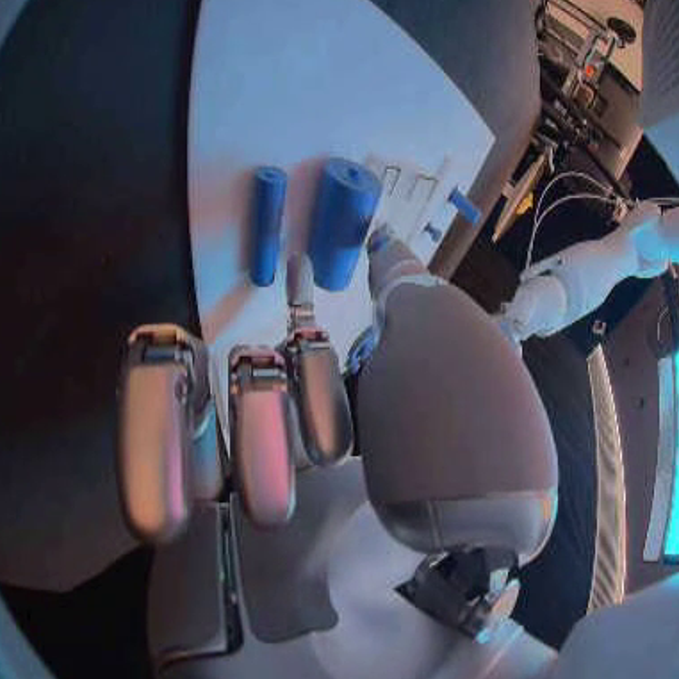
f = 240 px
the spot at pixel 414,186 range from camera: 7 inches
depth at the spot at pixel 469,77: 6 inches
farther one between the spot at pixel 457,132 and the spot at pixel 298,205: the spot at pixel 457,132
camera depth of the spot at pixel 335,150: 5 inches
farther of the spot at pixel 166,309 and the spot at pixel 161,246: the spot at pixel 166,309
